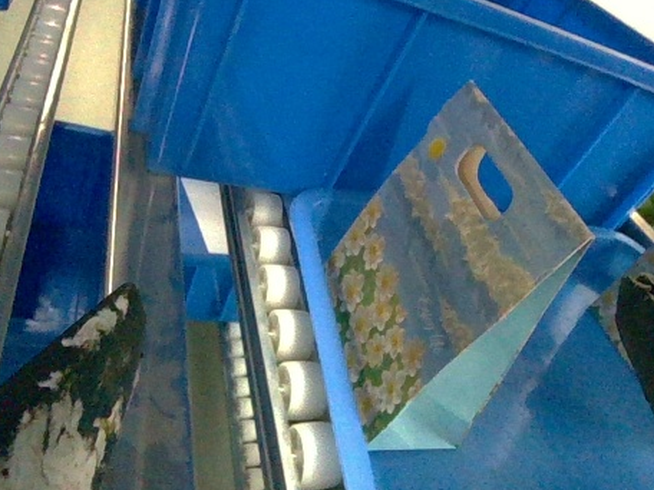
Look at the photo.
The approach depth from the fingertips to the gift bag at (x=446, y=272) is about 134 millimetres.
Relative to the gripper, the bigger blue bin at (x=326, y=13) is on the left.
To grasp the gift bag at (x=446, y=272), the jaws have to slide right.
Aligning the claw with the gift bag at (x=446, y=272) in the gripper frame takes 42 millimetres right and 110 millimetres down.
